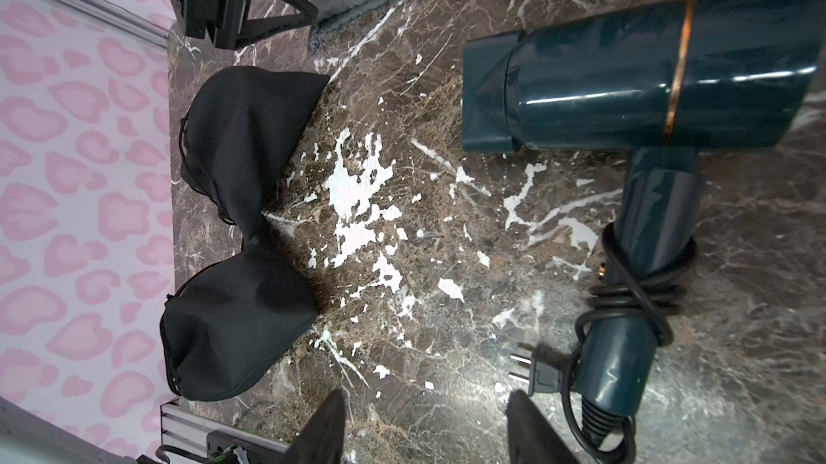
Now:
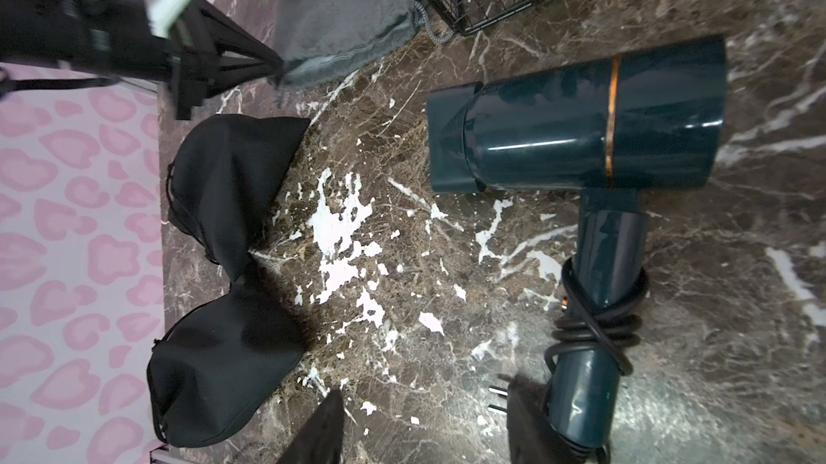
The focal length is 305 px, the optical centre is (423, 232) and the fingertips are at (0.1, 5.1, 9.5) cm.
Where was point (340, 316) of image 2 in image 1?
[355, 281]
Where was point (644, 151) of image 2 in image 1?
[715, 103]
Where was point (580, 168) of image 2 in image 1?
[635, 124]
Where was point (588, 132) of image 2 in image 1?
[651, 81]
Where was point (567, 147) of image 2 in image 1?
[625, 98]
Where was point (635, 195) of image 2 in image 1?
[694, 154]
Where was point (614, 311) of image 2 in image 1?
[659, 278]
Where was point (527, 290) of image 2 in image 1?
[556, 258]
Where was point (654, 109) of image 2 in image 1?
[734, 54]
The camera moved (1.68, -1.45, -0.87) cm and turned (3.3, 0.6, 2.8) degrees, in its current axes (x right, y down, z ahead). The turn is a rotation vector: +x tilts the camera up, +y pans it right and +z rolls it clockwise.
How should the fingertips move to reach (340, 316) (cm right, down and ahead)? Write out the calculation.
Same point in image 1: (355, 281)
Lens distortion: small
Without the rotation = (355, 281) rotated by (-3.3, -0.6, -2.8) degrees = (354, 303)
Disparity in x = 354 - 340 = 14 px
Pixels from centre = 354 - 423 = -69 px
Depth = (focal length * move right - pixels from centre * move ahead) / disparity = (305 * 1.68 - (-69) * (-0.87)) / 14 = (512.4 - 60.03) / 14 = 452.37 / 14 = 32.3 cm
Right of the camera ~ -8.8 cm
Down from the camera ~ 8.4 cm
From the fingertips = (right, down, depth) - fingertips = (-8.8, 8.4, 32.3) - (0.1, 5.1, 9.5) = (-8.9, 3.3, 22.8) cm
Is that point where the fingertips would close? no
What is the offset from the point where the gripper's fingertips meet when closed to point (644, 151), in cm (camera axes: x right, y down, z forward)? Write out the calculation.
Same point in image 1: (715, 103)
Lens distortion: small
Without the rotation = (715, 103) rotated by (-3.3, -0.6, -2.8) degrees = (696, 111)
Disparity in x = 696 - 644 = 52 px
Pixels from centre = 696 - 423 = 273 px
Depth = (focal length * move right - pixels from centre * move ahead) / disparity = (305 * 1.68 - 273 * (-0.87)) / 52 = (512.4 - (-237.51)) / 52 = 749.91 / 52 = 14.4 cm
Right of the camera ~ 10.4 cm
Down from the camera ~ -3.6 cm
From the fingertips = (right, down, depth) - fingertips = (10.4, -3.6, 14.4) - (0.1, 5.1, 9.5) = (10.3, -8.7, 4.9) cm
Is that point where the fingertips would close? no
